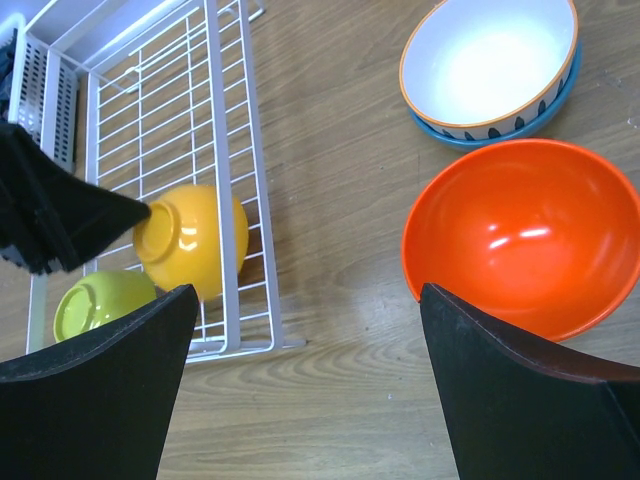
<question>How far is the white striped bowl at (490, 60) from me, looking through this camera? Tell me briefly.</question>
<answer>263 mm or so.</answer>
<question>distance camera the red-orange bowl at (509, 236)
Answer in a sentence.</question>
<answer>It's about 246 mm away.</answer>
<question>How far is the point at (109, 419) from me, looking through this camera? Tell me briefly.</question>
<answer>Somewhere near 88 mm.</answer>
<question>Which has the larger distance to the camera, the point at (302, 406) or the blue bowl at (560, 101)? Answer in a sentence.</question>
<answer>It's the point at (302, 406).</answer>
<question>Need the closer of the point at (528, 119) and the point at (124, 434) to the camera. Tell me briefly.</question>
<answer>The point at (124, 434), I think.</answer>
